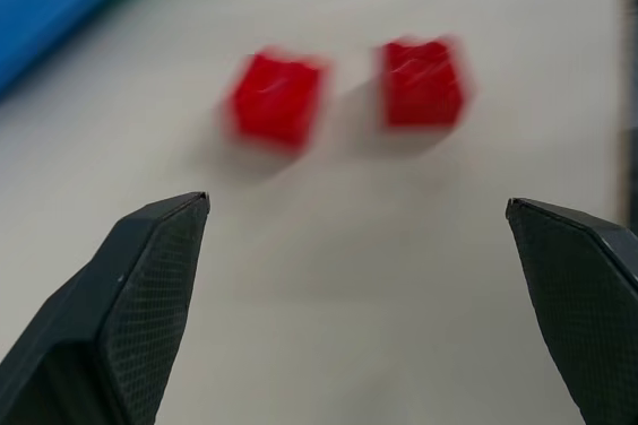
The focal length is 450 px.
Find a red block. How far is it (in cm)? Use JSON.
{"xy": [423, 89], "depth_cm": 16.3}
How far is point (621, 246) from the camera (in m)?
0.069
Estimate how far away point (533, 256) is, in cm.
8.8
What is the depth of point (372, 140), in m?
0.166
